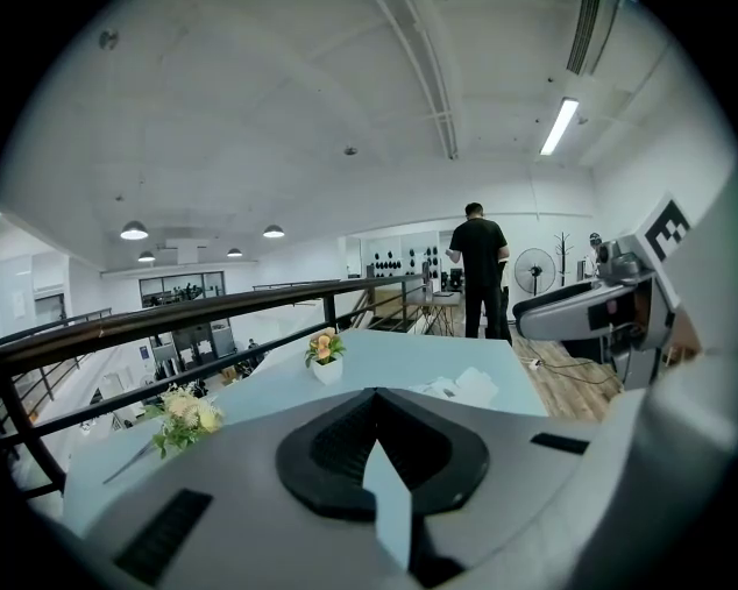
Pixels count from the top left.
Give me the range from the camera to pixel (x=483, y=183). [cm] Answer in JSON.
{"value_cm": 265}
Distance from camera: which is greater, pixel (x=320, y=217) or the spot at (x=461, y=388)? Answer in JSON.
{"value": "pixel (x=320, y=217)"}
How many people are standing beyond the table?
One person
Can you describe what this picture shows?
A wide-angle view from a gripper looks over a pale blue table with flowers and white pieces on it, beside a dark railing in a bright white room where a person in black stands with their back to the camera.
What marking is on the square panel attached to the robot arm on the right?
It has a blocky black-and-white pattern, like a printed marker tag.
